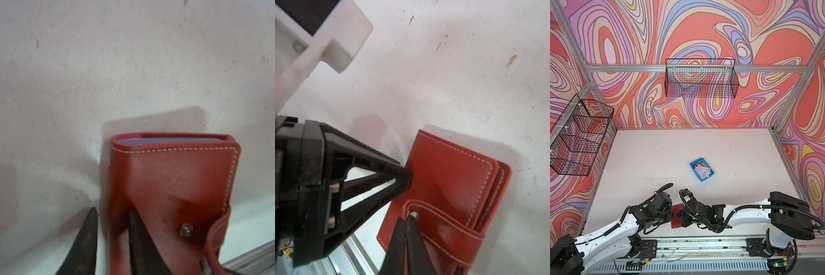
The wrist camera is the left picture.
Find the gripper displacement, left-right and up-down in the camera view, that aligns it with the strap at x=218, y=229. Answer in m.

right by 0.061 meters / down by 0.005 meters

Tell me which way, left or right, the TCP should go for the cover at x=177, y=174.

right

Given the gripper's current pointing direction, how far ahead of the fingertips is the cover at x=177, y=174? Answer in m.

0.007 meters

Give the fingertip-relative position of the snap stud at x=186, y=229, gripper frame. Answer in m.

right by 0.045 meters / down by 0.010 meters / forward by 0.000 meters

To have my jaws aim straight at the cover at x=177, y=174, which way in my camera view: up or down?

up

